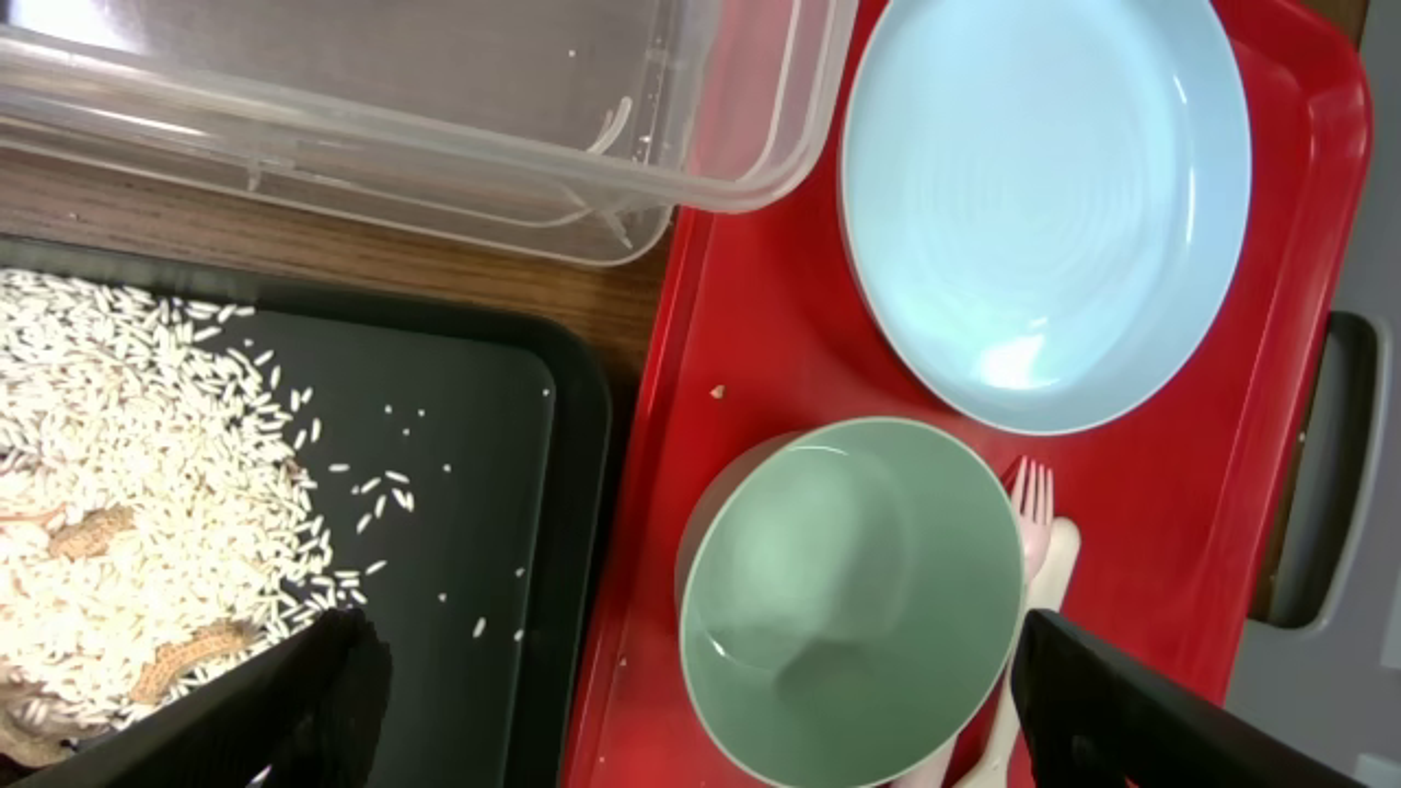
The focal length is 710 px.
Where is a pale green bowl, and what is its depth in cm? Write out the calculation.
Position in the image: (848, 568)
Edge pixels: (680, 609), (1022, 596)
Size in pixels = sqrt((1022 - 680)^2 + (609 - 596)^2) = 342 px
Real size ≈ 11.8 cm
Depth = focal length * real size / size in pixels = 710 * 11.8 / 342 = 24.5 cm
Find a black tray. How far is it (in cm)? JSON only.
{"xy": [498, 373], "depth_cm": 21.9}
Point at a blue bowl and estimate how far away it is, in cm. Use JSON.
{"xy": [1047, 138], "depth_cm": 27.0}
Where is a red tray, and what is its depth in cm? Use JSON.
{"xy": [1170, 478], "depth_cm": 31.3}
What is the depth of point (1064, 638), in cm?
8.3
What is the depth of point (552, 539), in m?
0.22
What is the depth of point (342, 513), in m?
0.21
